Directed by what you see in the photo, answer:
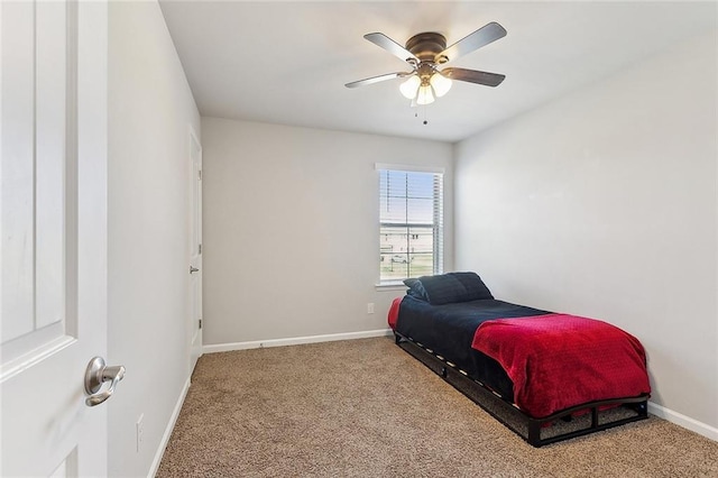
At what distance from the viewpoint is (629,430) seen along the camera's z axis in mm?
2109

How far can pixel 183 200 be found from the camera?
2562 millimetres

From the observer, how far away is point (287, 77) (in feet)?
8.71

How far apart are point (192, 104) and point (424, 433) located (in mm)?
3099

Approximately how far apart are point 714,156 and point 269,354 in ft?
12.2

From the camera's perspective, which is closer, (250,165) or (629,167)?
(629,167)

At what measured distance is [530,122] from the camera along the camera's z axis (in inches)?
130

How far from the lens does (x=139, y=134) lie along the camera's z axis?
154 cm

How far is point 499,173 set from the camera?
3729mm

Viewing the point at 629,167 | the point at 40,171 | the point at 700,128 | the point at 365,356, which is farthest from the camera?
the point at 365,356

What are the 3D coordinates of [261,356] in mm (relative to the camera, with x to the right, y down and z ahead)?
(-963, 1163, 3375)

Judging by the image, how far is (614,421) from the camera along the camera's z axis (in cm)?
220

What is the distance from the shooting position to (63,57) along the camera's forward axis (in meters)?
0.57

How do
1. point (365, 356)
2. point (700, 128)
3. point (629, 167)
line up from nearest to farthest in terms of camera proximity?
point (700, 128), point (629, 167), point (365, 356)

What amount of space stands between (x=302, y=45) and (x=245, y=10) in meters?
0.42

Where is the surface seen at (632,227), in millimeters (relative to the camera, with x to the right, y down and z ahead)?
(1956, -84, 2436)

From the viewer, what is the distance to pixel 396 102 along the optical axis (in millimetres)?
3141

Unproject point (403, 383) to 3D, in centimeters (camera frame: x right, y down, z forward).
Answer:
(36, 118, 278)

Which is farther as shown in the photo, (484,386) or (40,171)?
(484,386)

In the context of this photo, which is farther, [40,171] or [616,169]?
[616,169]

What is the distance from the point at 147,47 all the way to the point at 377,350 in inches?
122

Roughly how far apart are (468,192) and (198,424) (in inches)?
142

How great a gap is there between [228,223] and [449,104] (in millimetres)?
2494
